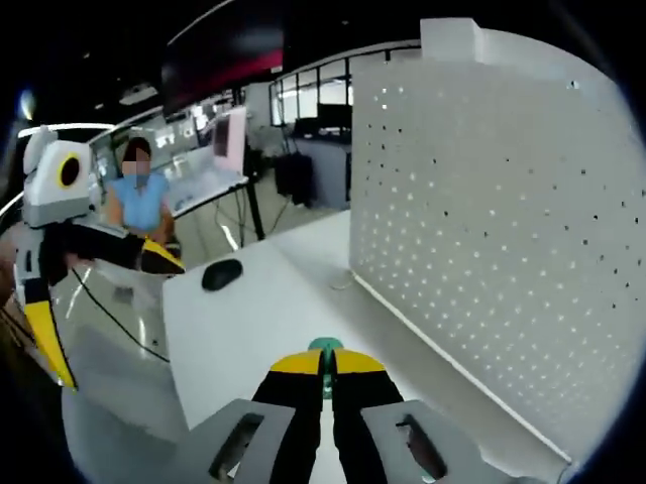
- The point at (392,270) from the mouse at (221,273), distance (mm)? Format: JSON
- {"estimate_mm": 334}
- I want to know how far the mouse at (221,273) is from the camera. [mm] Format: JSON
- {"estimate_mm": 409}
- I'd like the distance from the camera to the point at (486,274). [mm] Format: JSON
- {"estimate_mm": 185}
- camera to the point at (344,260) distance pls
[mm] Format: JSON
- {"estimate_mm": 472}
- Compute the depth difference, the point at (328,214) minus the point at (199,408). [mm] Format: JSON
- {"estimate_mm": 2253}
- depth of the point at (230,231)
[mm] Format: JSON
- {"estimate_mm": 2163}
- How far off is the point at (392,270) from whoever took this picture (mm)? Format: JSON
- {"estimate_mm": 323}
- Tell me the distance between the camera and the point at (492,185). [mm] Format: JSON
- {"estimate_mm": 150}
